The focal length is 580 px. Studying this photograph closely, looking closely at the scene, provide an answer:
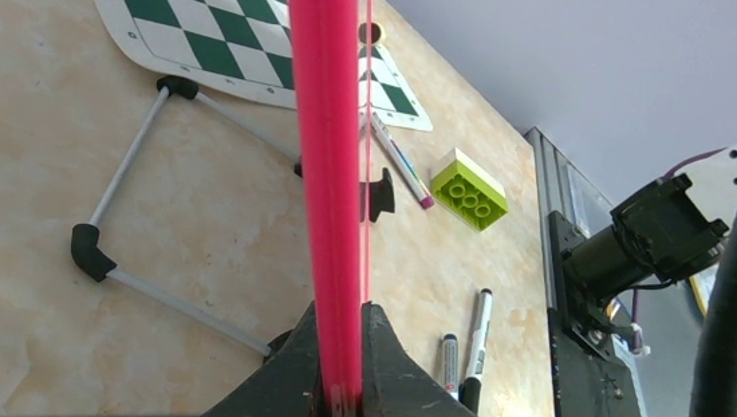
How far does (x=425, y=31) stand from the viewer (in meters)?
0.81

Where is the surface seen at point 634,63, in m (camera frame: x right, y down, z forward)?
(0.351, -0.190, 0.790)

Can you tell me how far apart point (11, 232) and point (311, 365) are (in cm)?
18.0

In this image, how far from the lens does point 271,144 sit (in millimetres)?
379

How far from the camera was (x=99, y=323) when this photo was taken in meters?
0.23

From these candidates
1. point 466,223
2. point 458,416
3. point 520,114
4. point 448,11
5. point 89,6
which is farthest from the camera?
point 520,114

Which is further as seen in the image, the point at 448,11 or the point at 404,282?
the point at 448,11

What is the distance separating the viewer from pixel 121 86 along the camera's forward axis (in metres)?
0.32

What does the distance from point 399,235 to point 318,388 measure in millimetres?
336

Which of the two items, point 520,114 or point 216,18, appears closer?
point 216,18

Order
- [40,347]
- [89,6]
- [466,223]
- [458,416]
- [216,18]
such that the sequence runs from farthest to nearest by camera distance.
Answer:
[466,223] > [216,18] > [89,6] > [40,347] > [458,416]

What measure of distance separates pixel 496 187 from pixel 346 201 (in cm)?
47.2

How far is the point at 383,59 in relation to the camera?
23.88 inches

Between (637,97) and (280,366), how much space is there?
2.719 feet

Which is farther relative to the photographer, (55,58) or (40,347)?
(55,58)

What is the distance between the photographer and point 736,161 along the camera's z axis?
0.47 m

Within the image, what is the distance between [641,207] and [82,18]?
45.9cm

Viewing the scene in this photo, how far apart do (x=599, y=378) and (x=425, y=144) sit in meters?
0.26

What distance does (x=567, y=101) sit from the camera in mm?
832

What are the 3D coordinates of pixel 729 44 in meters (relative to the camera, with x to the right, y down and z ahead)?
(0.457, -0.206, 0.761)

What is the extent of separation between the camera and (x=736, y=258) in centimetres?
8.7

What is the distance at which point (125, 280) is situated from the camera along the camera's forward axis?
0.24 meters

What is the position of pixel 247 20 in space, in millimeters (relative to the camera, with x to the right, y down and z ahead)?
(-95, -146, 456)
